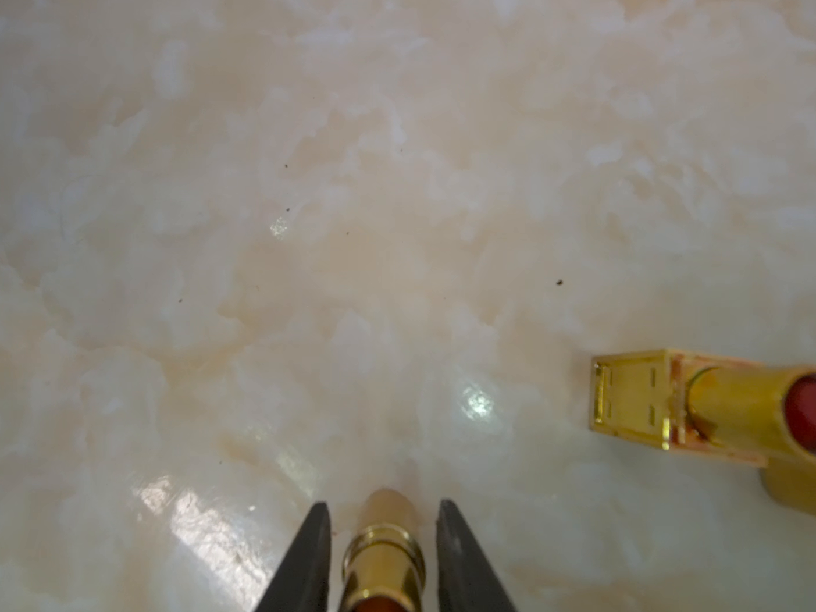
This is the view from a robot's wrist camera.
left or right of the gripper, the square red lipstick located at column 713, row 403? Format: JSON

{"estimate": "right"}

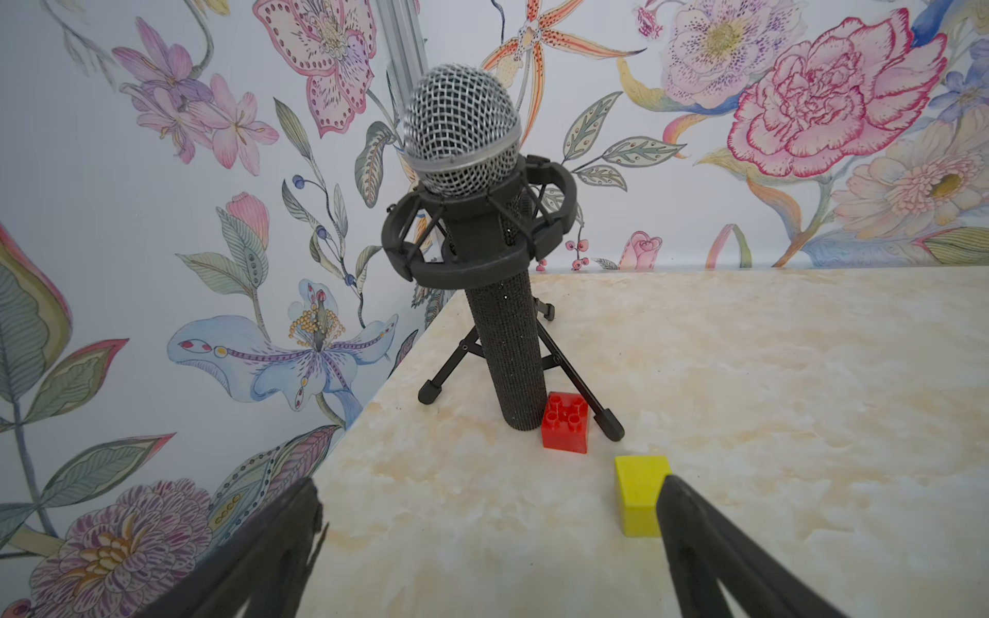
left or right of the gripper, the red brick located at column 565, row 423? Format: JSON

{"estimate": "right"}

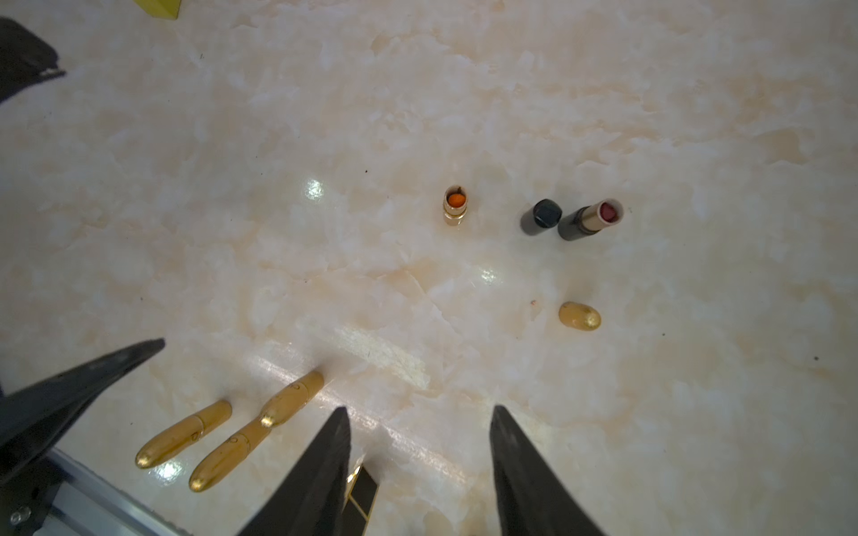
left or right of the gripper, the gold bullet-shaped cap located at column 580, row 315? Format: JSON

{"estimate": "right"}

